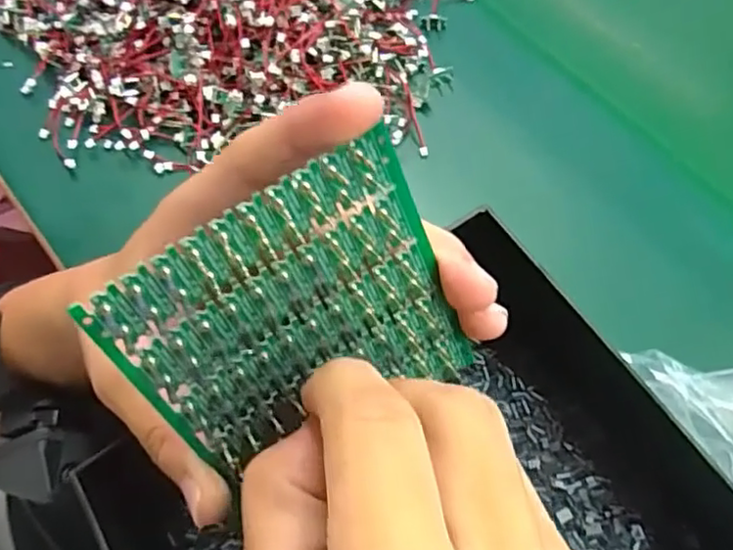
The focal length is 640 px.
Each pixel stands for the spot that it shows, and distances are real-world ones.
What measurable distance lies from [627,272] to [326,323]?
0.881ft

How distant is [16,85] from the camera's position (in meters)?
0.388

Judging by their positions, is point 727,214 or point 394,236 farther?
point 727,214

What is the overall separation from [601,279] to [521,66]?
137 millimetres

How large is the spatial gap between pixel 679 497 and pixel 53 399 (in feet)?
0.857

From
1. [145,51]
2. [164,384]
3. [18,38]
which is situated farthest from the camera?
[18,38]

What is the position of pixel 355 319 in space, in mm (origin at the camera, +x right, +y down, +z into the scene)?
(-3, 12, 176)

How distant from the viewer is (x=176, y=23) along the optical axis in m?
0.356

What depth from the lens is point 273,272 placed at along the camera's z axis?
15.7 centimetres

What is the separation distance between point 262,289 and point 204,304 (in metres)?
0.015

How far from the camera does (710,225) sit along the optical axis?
1.241 feet

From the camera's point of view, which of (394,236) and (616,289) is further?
(616,289)

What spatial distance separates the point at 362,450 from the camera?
0.410ft

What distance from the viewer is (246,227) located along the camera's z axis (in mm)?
148

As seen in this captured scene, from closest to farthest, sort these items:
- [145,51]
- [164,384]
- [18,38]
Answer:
1. [164,384]
2. [145,51]
3. [18,38]

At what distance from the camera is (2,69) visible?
0.394 metres

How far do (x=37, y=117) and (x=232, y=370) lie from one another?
11.43 inches

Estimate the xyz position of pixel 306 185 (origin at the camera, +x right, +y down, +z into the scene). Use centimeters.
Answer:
(-1.4, -2.1, 14.9)

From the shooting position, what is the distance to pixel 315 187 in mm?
151

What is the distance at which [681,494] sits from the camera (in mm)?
255

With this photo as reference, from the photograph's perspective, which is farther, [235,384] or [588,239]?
[588,239]

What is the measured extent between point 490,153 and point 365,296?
235 millimetres

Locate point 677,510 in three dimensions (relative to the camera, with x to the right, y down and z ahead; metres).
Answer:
(0.124, 0.094, 0.254)
